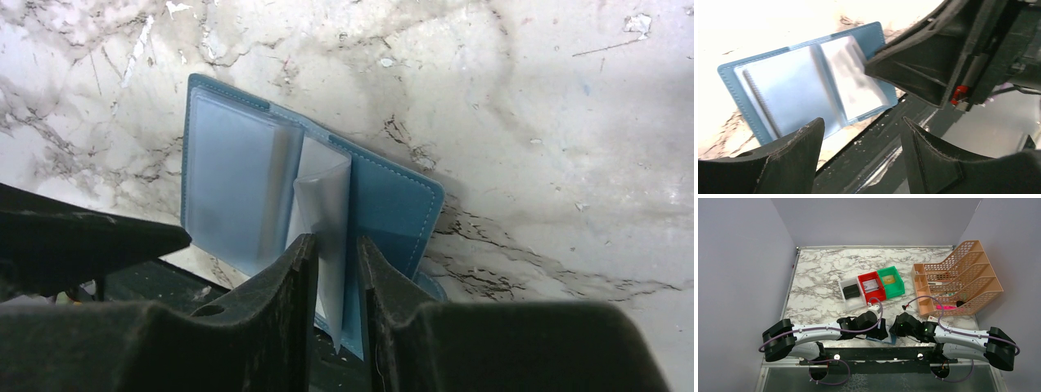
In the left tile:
Question: Looking at this frame, should the TCP go left to align with the teal-blue card holder at <394, 205>? (Y/N)
Answer: N

Question: I'd like the distance from the camera to the teal-blue card holder at <394, 205>. (in millimeters) Just the number.
Answer: 153

